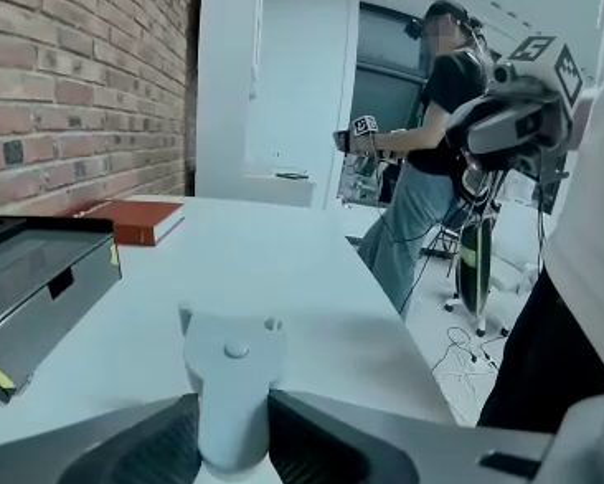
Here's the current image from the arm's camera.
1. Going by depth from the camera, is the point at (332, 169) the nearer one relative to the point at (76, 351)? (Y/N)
N
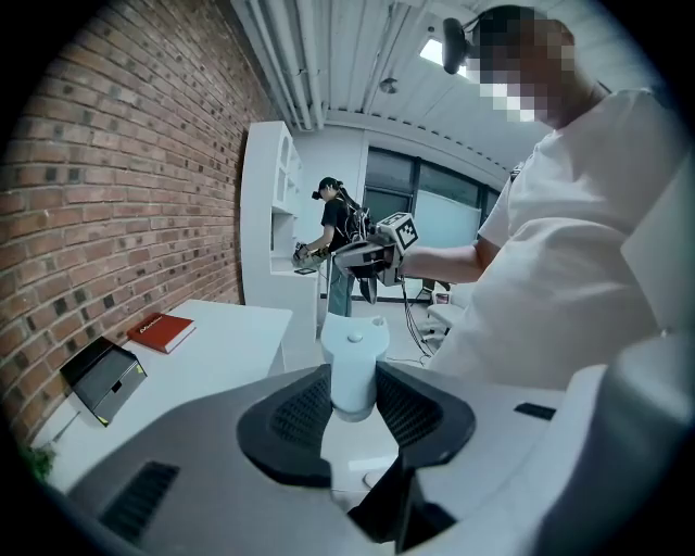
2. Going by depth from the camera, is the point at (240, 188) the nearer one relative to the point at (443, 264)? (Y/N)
N
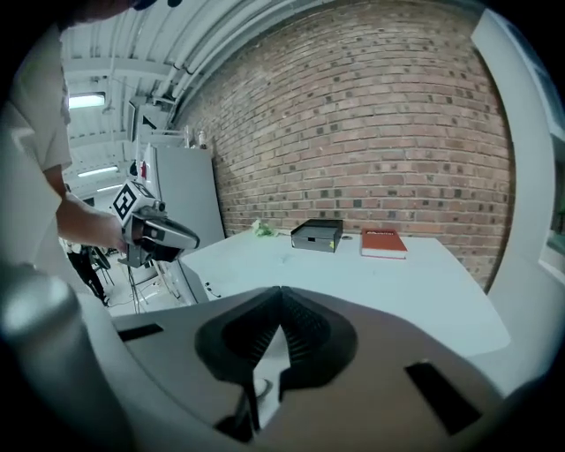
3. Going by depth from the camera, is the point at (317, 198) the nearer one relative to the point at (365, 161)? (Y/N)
N
